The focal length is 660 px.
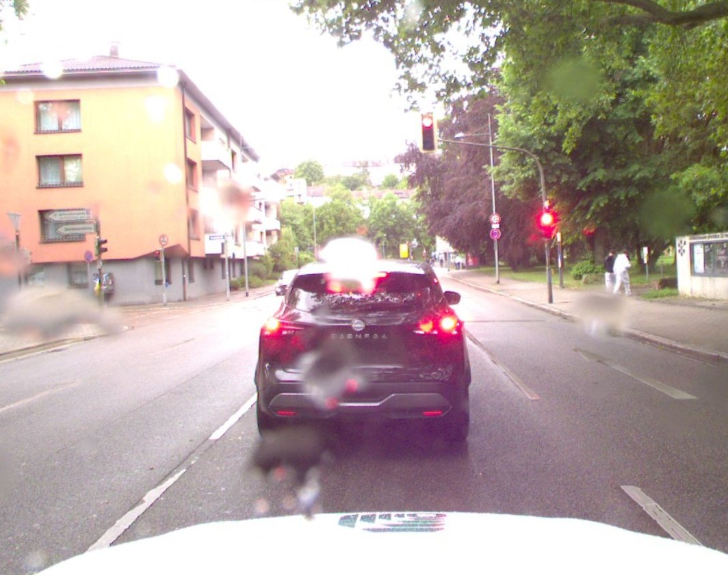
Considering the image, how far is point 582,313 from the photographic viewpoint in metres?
18.1

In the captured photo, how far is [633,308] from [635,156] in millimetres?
16992

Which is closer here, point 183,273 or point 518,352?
point 518,352

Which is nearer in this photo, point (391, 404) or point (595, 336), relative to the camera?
point (391, 404)

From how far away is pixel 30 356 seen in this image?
14504 millimetres

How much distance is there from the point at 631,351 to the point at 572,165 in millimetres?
23277

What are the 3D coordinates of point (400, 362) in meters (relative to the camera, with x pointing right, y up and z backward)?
(0.29, -0.59, -5.27)

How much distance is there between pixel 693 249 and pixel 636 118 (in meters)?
14.3

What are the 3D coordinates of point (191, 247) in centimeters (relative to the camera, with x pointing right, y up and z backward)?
(-942, 223, -3661)

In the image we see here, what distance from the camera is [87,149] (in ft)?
111

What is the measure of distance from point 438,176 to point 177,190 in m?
33.9

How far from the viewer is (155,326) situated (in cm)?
2084

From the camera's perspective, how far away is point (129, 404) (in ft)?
26.1

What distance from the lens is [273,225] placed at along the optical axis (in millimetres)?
66062

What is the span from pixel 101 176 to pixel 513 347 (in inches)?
1105

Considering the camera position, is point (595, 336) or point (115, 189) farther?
point (115, 189)

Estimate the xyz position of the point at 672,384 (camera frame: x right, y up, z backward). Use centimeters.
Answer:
(379, -118, -809)

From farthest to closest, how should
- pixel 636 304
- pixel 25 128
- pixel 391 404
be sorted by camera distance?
pixel 25 128, pixel 636 304, pixel 391 404

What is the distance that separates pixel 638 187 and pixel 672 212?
201cm

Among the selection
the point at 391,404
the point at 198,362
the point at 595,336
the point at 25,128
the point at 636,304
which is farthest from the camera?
the point at 25,128

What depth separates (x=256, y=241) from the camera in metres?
55.4

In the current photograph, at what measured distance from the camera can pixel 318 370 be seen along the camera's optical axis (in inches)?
209

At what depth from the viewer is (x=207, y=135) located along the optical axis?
43.8m
